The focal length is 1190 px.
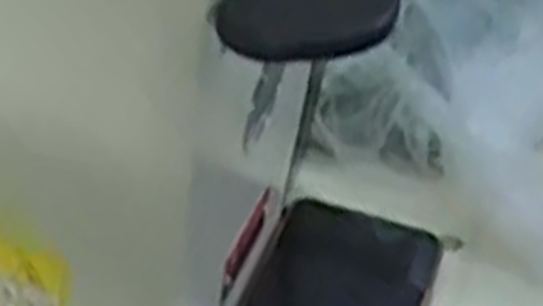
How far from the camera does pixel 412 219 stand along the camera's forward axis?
569 millimetres

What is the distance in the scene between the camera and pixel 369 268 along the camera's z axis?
0.607 metres

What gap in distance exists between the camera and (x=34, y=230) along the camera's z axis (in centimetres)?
38.6

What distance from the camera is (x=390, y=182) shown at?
59.3 cm

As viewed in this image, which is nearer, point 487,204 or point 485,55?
point 487,204

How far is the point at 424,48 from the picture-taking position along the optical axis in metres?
0.608

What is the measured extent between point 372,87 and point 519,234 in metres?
0.110

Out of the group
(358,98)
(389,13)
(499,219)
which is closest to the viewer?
(389,13)

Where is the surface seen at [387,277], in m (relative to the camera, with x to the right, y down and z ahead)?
(0.059, 0.064, 0.608)

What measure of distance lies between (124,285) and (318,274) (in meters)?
0.235

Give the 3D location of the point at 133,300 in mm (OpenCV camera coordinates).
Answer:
(-47, 51, 409)

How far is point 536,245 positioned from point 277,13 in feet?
0.822

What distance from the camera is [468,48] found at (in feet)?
2.048

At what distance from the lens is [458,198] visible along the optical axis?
0.567 m

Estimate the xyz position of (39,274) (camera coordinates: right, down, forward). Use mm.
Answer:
(-77, 41, 396)

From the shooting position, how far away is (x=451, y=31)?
2.057 feet

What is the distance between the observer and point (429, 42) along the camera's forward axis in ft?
1.983

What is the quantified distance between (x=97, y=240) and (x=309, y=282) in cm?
25.8

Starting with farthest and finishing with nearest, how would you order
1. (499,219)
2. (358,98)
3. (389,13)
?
(358,98), (499,219), (389,13)

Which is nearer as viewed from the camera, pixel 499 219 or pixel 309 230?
pixel 499 219

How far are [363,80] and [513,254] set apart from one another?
0.393 ft

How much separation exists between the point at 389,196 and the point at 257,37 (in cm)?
27.0

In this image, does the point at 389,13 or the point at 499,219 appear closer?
the point at 389,13
